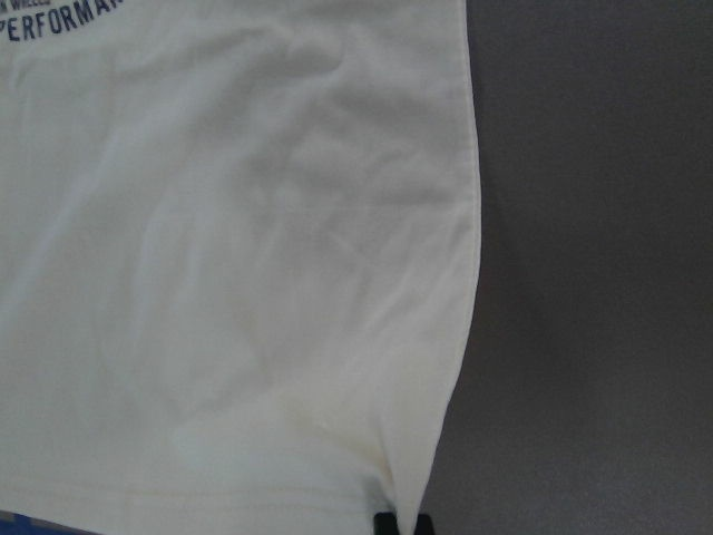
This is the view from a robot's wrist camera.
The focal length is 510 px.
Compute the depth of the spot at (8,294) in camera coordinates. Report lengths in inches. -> Depth: 9.6in.
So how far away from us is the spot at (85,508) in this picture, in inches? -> That's 10.0in.
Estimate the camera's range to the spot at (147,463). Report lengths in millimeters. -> It's roughly 241mm from the lens.
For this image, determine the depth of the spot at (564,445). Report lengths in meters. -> Looks like 0.201m.
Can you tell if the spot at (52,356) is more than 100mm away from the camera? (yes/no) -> Yes.
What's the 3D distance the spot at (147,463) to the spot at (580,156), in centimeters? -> Approximately 22.9cm.
